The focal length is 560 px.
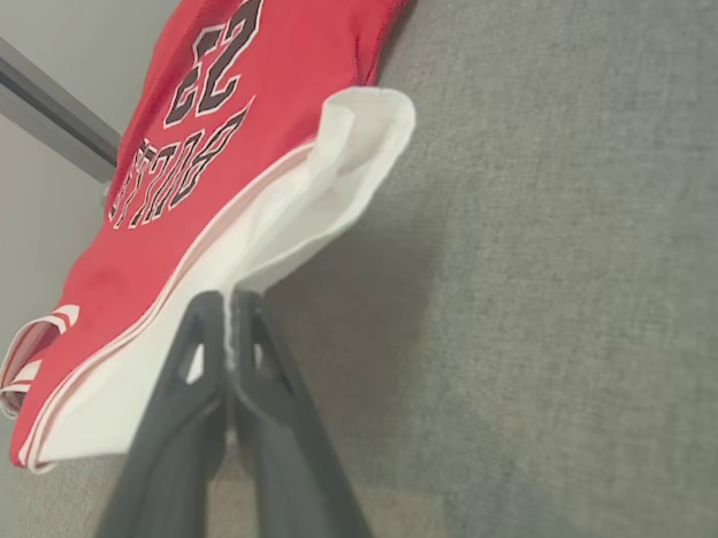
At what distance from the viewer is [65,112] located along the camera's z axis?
0.58 metres

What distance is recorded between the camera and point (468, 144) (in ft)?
0.60

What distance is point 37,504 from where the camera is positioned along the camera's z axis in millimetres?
273

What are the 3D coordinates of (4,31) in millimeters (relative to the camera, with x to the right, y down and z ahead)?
(-362, -248, 517)

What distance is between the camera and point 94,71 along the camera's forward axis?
0.61 metres

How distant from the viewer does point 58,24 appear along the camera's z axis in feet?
1.86

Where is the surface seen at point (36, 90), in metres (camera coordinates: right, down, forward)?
(-0.344, -0.195, 0.549)

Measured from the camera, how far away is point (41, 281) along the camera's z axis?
21.79 inches

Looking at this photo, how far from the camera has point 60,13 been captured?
568 mm

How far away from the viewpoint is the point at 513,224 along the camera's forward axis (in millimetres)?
160

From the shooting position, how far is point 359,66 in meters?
0.21
